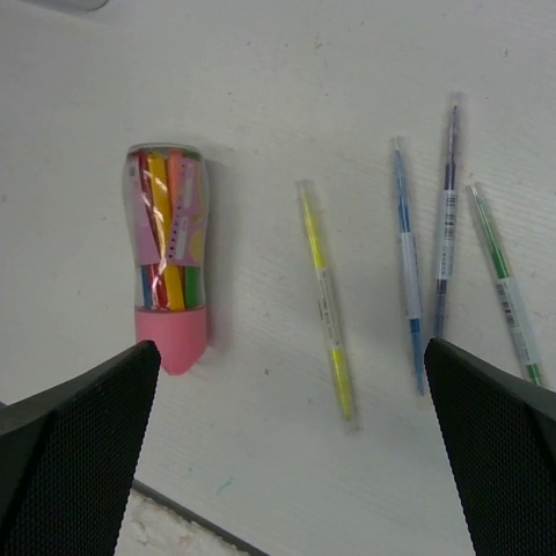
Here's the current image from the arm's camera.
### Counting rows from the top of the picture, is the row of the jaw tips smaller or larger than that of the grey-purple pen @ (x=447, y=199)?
Larger

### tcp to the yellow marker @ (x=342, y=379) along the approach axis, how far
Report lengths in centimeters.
5 centimeters

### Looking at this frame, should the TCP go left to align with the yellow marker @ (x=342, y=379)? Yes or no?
No

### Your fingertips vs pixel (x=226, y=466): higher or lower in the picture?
Higher

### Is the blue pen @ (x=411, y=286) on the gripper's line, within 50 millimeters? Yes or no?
No

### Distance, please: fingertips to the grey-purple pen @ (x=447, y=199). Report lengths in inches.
6 inches

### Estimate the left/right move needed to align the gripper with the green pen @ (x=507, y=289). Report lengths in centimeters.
Right: 11 centimeters

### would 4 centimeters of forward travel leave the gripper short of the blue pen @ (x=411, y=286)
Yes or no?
Yes

